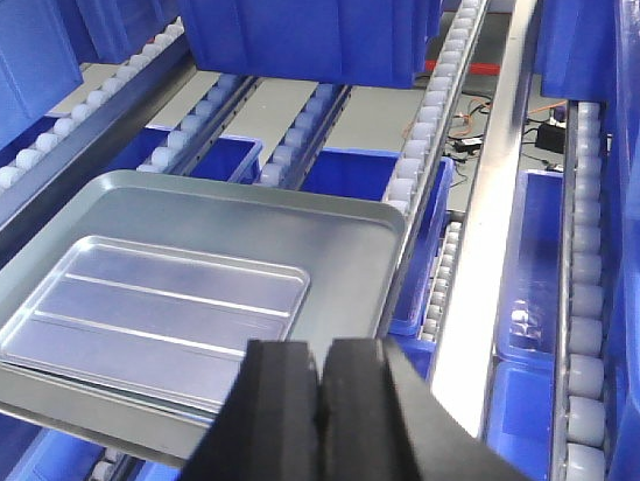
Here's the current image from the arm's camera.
### What's the distance from my viewpoint to the spot at (254, 335)? (Unit: inches) A rough figure will do.
about 16 inches

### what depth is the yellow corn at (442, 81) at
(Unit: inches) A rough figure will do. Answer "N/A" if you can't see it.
N/A

### Is the steel rail at (500, 194) more distant from the camera than 12 inches? (Y/N)
Answer "N/A" if you can't see it.
Y

### Seen from the camera, which is farther off, the spot at (77, 370) or the spot at (5, 49)?
the spot at (5, 49)

